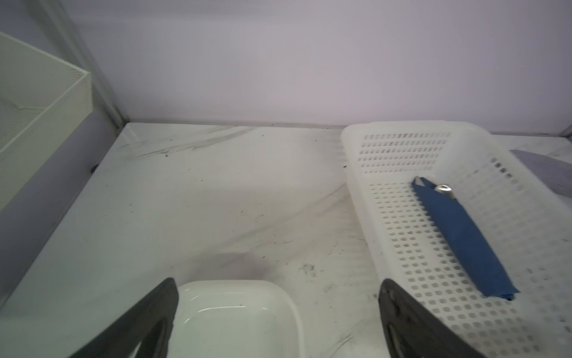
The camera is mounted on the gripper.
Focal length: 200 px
The camera is separated from point (158,98) by forty-eight centimetres.
From where the picture was taken, point (425,41) is about thirty-nine centimetres away.
In the comparison between point (467,74) and point (422,19), the closer to the camera is point (422,19).
